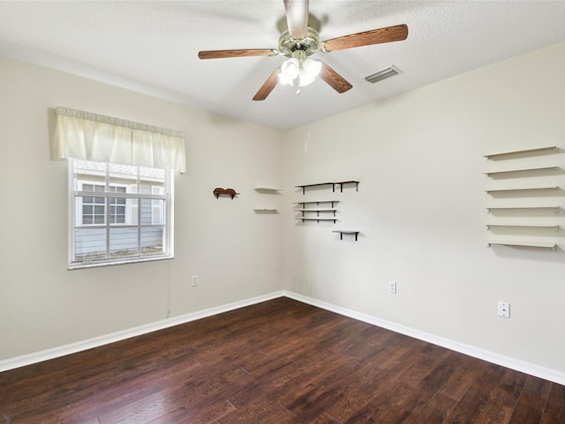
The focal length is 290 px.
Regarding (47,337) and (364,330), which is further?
(364,330)

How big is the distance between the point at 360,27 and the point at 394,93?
130cm

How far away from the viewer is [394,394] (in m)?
2.10

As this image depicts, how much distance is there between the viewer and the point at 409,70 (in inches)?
106

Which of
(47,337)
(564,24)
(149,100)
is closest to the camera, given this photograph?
(564,24)

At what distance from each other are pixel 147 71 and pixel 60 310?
2.30 metres

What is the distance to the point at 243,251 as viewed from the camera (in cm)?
401

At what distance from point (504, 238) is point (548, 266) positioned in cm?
33

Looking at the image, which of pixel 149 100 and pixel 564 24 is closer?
pixel 564 24

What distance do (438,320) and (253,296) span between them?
7.47 ft

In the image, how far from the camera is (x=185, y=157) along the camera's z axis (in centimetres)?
338

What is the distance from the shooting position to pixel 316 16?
1931 mm

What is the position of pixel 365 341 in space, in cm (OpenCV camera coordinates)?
(82, 129, 293)

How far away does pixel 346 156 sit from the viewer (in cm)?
372

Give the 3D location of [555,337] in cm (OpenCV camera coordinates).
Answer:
(209, 97, 233)

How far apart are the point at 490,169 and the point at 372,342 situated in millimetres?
1924

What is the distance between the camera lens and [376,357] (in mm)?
2624

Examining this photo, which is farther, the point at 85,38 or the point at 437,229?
the point at 437,229

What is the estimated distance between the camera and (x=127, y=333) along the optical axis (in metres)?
2.93

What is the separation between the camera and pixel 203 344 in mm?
2801

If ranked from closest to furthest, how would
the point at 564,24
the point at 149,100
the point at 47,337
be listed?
the point at 564,24 < the point at 47,337 < the point at 149,100

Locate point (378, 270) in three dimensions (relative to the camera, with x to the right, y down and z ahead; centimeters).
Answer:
(109, 67, 337)

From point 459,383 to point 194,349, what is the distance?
2202 mm
